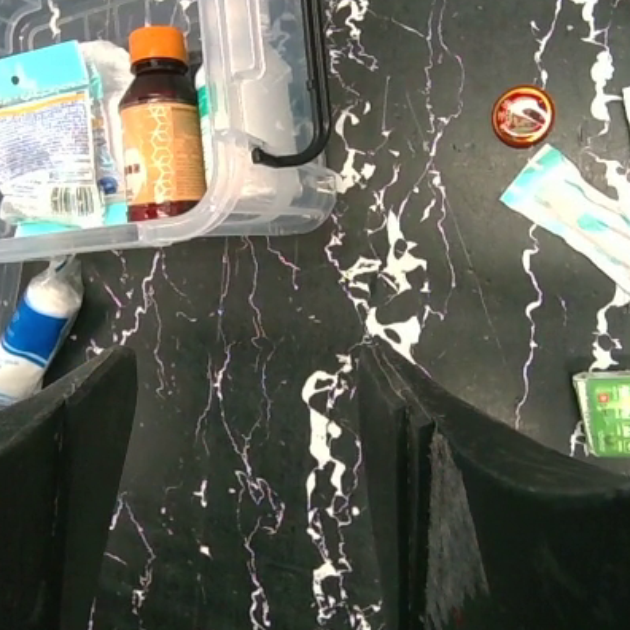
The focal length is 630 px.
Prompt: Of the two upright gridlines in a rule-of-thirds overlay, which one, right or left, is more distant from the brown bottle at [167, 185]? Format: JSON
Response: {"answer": "right"}

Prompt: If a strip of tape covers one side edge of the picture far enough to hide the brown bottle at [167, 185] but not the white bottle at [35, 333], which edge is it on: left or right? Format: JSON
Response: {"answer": "right"}

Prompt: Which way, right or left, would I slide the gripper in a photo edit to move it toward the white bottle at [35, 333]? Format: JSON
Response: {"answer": "left"}

